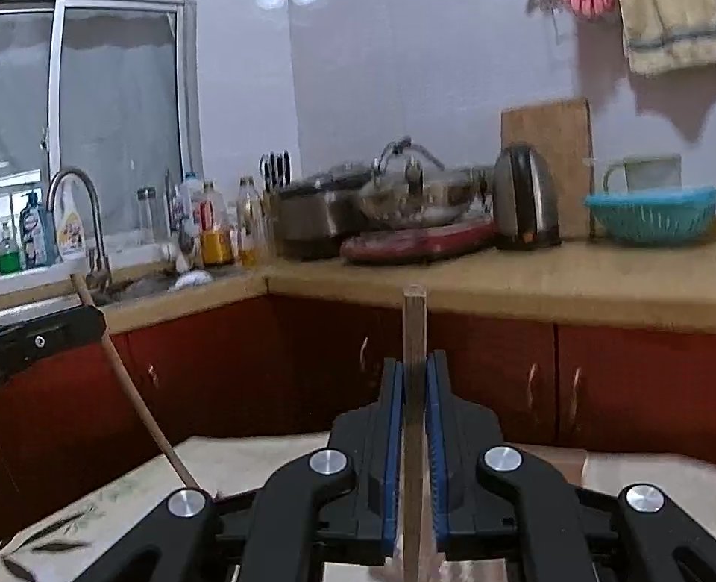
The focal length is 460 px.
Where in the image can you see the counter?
(594, 277)

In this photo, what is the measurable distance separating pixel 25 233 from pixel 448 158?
4.393 feet

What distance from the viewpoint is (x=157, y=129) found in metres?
1.614

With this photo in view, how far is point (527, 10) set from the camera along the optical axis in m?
1.007

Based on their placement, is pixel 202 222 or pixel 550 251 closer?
pixel 550 251

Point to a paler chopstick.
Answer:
[411,501]

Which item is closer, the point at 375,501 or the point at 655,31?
the point at 375,501

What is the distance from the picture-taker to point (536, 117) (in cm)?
105.9

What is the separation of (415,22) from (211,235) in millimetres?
943

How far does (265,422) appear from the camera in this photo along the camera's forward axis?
112.0 cm

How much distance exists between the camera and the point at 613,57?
88.3 centimetres

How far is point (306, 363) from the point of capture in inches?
42.73

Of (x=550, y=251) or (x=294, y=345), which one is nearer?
(x=550, y=251)

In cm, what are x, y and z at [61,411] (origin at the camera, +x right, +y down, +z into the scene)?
(-60.7, 25.1, 76.5)

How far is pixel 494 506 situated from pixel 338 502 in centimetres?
2.7

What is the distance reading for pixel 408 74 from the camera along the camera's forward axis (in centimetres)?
135.1

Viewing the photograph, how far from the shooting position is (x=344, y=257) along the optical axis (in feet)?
3.572

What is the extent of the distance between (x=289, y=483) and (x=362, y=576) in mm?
391

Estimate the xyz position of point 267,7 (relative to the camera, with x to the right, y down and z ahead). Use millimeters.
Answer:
(-420, -1187, 1651)
